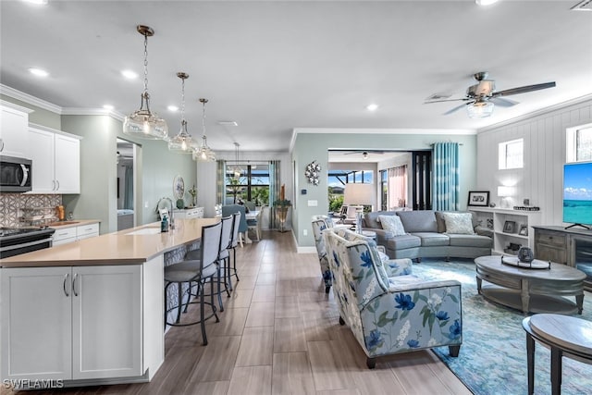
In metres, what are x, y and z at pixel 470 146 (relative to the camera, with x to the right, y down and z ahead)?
(3.91, -1.14, 6.18)

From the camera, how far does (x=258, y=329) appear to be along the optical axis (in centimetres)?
265

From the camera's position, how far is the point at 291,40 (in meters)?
2.44

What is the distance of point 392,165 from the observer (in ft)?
33.4

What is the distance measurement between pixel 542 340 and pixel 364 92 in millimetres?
3219

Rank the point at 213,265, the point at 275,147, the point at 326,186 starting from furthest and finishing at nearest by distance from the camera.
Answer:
the point at 275,147, the point at 326,186, the point at 213,265

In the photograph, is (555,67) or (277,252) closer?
(555,67)

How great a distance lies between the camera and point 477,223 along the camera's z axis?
18.5 ft

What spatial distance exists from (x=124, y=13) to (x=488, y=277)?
4319 mm

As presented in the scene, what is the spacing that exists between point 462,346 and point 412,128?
467cm

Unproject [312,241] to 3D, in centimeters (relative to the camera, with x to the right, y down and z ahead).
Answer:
(35, 95, 591)

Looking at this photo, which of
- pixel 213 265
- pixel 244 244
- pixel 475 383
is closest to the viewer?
pixel 475 383

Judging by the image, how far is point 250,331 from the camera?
2621 mm

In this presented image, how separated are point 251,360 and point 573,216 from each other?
4697 millimetres

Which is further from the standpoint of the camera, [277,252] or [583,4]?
[277,252]

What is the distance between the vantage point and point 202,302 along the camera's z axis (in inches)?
94.5

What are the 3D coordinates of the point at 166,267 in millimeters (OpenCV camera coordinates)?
(-1196, 647, 2539)

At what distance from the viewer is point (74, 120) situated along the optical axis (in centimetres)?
442

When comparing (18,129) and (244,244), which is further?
(244,244)

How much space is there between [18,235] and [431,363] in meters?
4.17

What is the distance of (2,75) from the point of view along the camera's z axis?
3.13 meters

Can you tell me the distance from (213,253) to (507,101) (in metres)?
3.79

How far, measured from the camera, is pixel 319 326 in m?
2.71
